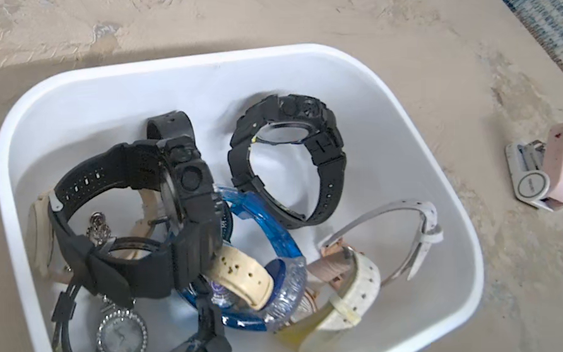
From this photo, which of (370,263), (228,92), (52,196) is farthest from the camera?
(228,92)

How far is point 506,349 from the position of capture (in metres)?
0.353

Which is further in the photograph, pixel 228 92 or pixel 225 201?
pixel 228 92

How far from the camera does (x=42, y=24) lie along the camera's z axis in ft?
0.848

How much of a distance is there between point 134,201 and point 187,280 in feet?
0.269

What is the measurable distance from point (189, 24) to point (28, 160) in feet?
0.631

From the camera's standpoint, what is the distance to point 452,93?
1.537 feet

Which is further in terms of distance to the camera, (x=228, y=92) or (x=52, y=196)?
(x=228, y=92)

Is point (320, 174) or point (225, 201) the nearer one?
point (225, 201)

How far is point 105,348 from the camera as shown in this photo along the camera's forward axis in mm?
190

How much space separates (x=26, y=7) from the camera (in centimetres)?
25.7

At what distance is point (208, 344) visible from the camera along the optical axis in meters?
0.179

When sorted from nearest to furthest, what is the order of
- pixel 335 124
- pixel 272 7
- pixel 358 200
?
pixel 335 124, pixel 358 200, pixel 272 7

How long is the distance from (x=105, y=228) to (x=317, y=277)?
0.117 metres

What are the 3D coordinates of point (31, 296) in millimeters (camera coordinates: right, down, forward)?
(-88, 41, 132)

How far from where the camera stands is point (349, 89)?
308 mm

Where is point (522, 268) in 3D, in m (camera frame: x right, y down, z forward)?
(0.171, 0.067, 0.402)

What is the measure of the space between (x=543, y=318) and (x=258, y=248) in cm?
23.2

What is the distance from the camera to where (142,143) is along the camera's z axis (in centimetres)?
19.7

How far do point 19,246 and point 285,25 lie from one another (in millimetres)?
309

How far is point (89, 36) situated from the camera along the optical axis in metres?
0.276

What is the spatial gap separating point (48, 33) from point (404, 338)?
0.874ft

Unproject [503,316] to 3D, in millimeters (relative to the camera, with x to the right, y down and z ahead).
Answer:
(146, 93, 366)
